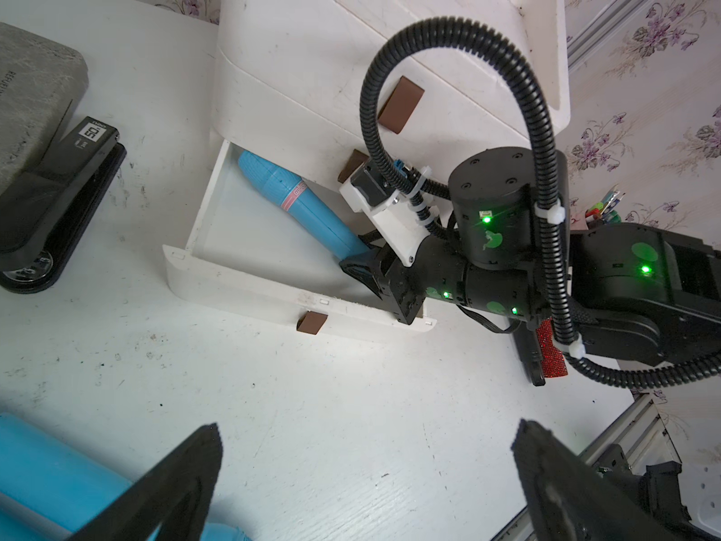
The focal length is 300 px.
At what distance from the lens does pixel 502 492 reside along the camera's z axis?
395mm

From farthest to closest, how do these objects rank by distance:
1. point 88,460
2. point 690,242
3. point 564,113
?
point 564,113, point 88,460, point 690,242

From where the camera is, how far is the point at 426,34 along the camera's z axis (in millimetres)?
141

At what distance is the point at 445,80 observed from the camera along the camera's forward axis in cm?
21.7

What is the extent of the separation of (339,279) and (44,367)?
0.868 feet

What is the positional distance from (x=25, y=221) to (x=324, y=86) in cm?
23.0

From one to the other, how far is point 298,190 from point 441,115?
156 millimetres

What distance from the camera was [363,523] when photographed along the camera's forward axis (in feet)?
1.009

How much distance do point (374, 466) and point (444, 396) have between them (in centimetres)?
12.6

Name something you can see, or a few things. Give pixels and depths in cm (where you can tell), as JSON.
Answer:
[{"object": "black stapler", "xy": [50, 206], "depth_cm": 23.3}, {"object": "open white drawer", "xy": [234, 286], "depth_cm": 26.2}, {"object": "blue microphone", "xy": [299, 206], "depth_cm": 32.1}, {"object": "grey case", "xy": [4, 107]}]

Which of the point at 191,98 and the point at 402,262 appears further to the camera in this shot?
the point at 191,98

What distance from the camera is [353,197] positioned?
24.9cm

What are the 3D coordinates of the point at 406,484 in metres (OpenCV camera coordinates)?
(0.052, 0.224, 0.340)

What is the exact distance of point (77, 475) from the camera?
0.695 ft

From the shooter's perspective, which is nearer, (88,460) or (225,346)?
(88,460)

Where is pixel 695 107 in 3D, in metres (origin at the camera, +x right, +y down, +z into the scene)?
(0.643, -0.291, 0.554)

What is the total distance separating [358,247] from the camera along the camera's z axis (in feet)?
1.133

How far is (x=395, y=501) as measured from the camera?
0.330 meters
